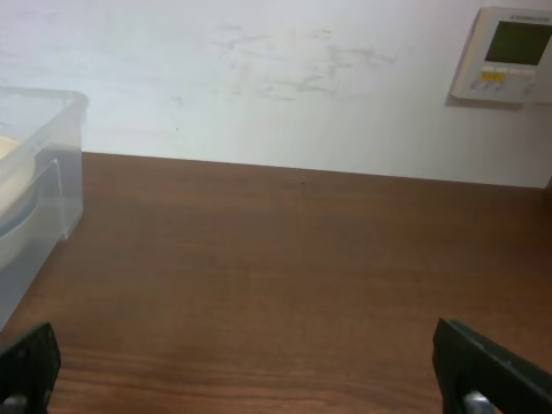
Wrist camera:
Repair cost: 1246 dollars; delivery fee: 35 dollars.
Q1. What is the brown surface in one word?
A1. Table

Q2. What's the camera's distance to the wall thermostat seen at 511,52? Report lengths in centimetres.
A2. 56.2 centimetres

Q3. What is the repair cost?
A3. 1246 dollars

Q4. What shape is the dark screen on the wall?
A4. The dark screen is rectangular.

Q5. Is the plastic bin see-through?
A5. Yes, it's see-through.

